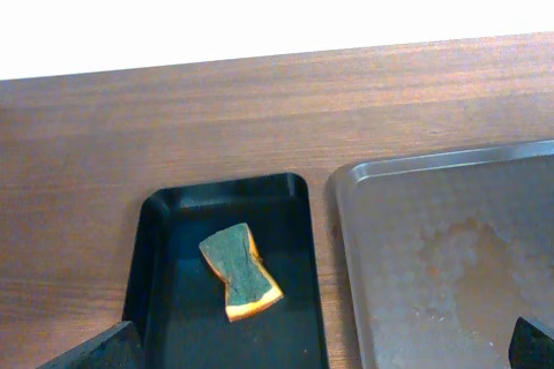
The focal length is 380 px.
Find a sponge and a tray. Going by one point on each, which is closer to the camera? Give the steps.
Sponge: pixel (229, 247), depth ≈ 38.9 cm
Tray: pixel (244, 367), depth ≈ 35.0 cm
Depths: 35.0 < 38.9
Answer: tray
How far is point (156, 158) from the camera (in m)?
0.505
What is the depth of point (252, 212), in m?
0.443
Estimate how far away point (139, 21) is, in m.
0.561
